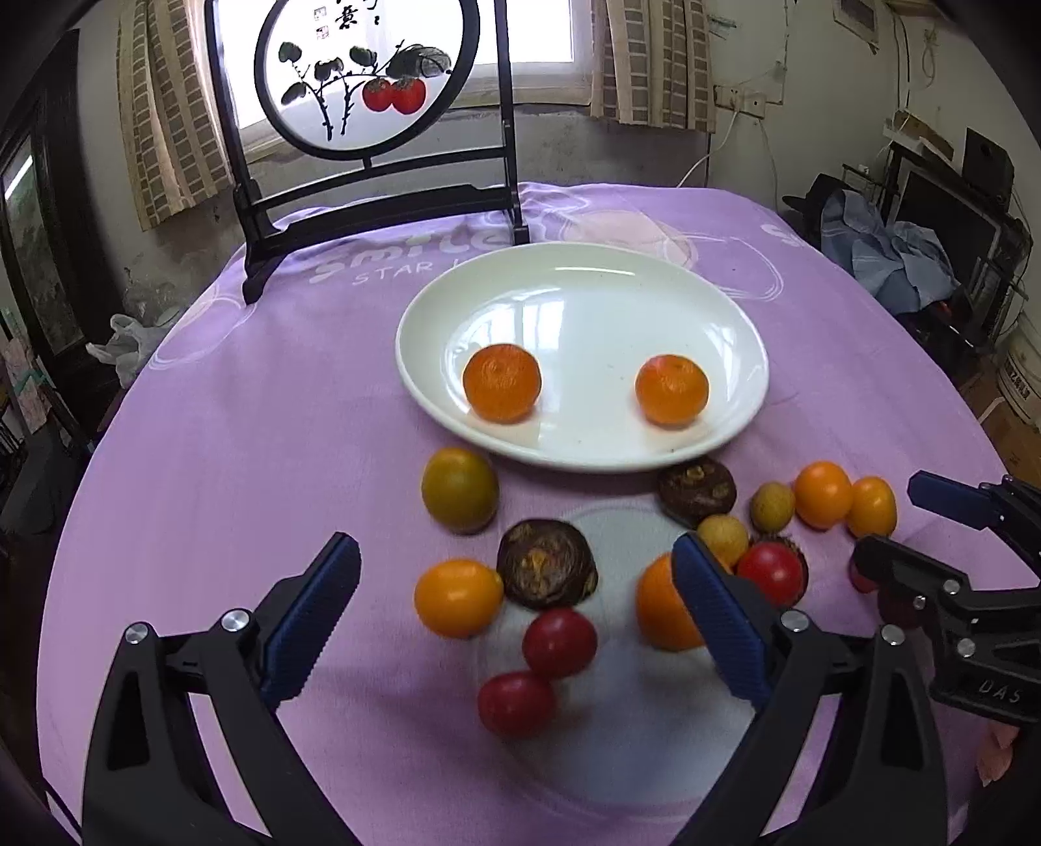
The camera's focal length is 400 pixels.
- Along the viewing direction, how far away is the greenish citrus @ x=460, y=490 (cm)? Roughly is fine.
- 18 cm
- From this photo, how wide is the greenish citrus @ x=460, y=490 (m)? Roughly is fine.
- 0.04 m
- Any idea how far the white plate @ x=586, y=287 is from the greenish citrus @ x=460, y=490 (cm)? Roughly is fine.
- 23 cm
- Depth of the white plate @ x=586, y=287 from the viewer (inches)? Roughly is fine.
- 13 in
